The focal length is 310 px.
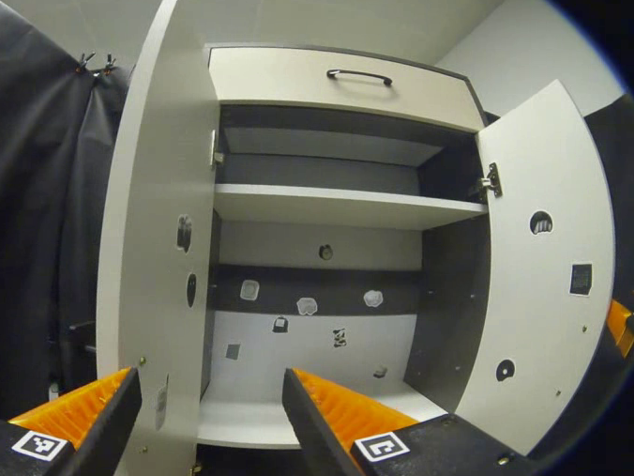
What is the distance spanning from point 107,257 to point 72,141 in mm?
737

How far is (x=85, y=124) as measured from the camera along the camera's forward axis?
596 mm

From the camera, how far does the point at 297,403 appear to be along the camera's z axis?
0.116 metres

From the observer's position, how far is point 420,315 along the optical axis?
66.8 cm

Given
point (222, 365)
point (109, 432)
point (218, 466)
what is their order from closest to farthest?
point (109, 432) → point (218, 466) → point (222, 365)

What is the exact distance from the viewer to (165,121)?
174mm

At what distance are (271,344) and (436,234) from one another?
460 millimetres

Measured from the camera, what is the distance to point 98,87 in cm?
63.9

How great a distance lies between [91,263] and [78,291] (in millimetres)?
89

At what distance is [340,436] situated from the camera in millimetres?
85

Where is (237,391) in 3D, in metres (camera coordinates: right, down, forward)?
(-0.152, 0.394, 0.583)

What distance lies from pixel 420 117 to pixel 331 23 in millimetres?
1325

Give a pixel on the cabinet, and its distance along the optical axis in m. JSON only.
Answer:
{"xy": [338, 208], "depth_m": 0.517}

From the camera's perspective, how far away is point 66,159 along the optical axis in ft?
1.739

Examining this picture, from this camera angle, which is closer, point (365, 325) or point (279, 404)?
point (279, 404)

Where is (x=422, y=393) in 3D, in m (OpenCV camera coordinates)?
(0.268, 0.373, 0.560)

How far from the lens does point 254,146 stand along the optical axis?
61.2cm

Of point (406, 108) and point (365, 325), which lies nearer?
point (406, 108)
